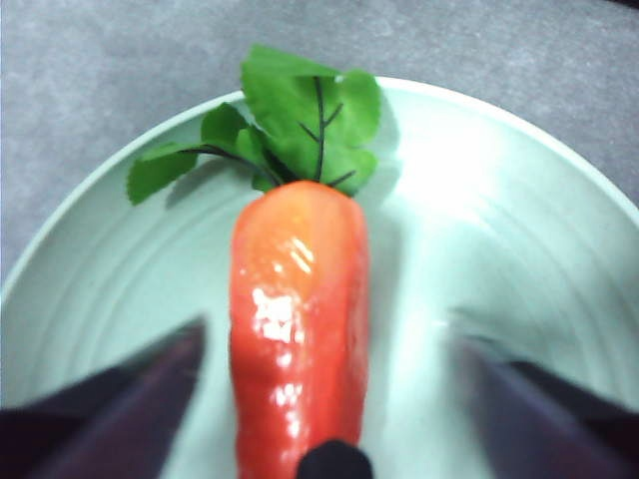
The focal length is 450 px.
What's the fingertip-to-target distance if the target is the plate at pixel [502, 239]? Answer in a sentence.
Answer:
The plate at pixel [502, 239] sits 0.062 metres from the gripper's fingertips.
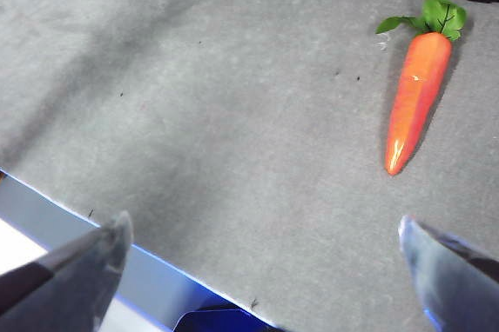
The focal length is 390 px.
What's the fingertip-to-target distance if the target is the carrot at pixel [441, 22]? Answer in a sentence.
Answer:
The carrot at pixel [441, 22] sits 0.337 metres from the gripper's fingertips.
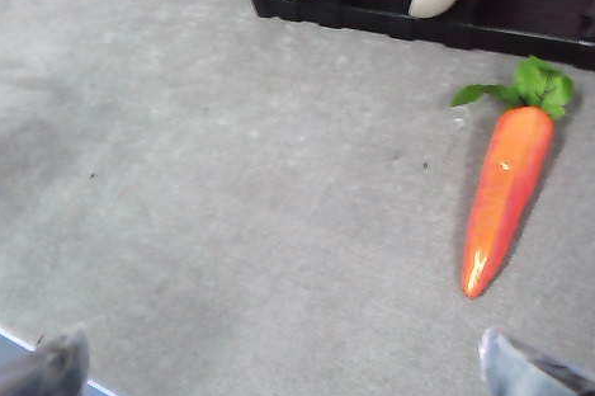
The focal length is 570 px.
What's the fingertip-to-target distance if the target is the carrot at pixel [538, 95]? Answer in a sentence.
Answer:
The carrot at pixel [538, 95] sits 0.355 metres from the gripper's fingertips.
